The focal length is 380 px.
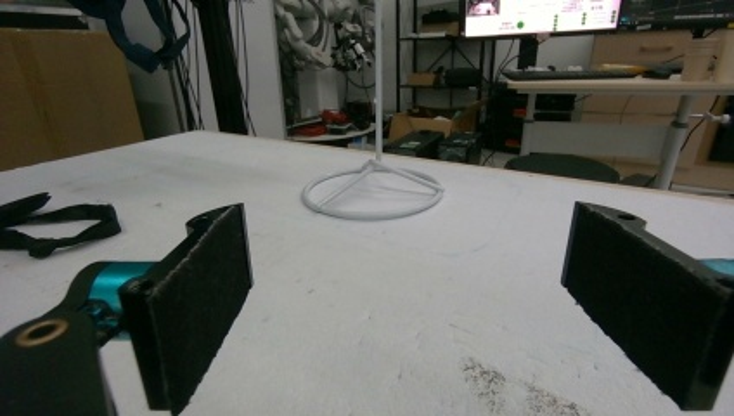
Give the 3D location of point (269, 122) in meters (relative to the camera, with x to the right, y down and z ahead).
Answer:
(-0.720, -0.624, 2.767)

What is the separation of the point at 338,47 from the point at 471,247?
3129 millimetres

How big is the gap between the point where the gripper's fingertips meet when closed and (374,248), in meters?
0.163

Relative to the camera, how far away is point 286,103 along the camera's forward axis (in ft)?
10.507

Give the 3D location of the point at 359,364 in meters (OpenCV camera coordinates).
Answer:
(-0.004, 0.073, 0.175)

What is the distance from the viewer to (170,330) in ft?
0.210

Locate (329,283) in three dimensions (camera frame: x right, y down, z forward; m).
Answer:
(-0.023, 0.048, 0.236)

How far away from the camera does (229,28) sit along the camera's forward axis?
1399mm

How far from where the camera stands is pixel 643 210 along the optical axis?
31.8 cm

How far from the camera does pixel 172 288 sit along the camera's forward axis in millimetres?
65

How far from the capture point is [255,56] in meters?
2.548

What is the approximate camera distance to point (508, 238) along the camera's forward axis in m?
0.282

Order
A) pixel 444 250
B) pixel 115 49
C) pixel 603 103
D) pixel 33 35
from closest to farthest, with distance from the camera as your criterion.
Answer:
pixel 444 250 < pixel 33 35 < pixel 115 49 < pixel 603 103

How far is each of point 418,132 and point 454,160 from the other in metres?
0.324

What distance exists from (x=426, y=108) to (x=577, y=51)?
1.100m

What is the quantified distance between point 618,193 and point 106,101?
2170mm

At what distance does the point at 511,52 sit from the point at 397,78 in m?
0.979

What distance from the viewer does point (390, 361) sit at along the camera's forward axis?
17.6 cm

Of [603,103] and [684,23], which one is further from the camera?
[603,103]

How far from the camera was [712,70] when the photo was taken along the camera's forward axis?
115.4cm

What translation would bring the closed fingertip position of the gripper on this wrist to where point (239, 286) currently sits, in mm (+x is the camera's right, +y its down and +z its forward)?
(-41, 14, -16)

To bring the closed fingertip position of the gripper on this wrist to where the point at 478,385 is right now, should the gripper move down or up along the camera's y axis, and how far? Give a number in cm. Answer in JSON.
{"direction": "down", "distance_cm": 7.0}

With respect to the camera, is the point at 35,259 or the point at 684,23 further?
the point at 684,23

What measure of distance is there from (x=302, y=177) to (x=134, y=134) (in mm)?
1945

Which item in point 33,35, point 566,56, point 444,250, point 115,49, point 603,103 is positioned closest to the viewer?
point 444,250

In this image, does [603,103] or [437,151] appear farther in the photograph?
[603,103]

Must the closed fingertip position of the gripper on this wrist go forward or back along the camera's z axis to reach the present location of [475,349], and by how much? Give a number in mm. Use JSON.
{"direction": "forward", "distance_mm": 68}
